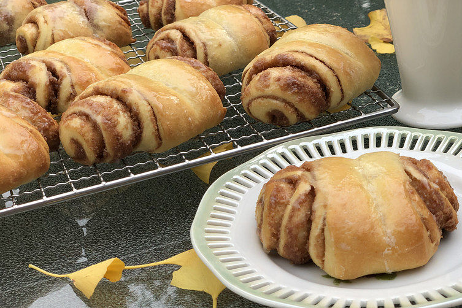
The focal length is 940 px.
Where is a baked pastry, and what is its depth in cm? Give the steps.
Location: (357, 214)
Edge pixels: (256, 218), (456, 208)
Apparent span = sqrt((456 - 256)^2 + (218 - 208)^2) = 200 px
True span ≈ 9.7 cm
Depth = focal length * true span / apparent span = 940 * 9.7 / 200 = 45.6 cm
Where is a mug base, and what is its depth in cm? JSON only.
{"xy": [445, 111], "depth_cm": 60.5}
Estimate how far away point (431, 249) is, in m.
0.45
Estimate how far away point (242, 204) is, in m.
0.49
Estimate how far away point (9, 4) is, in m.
0.77
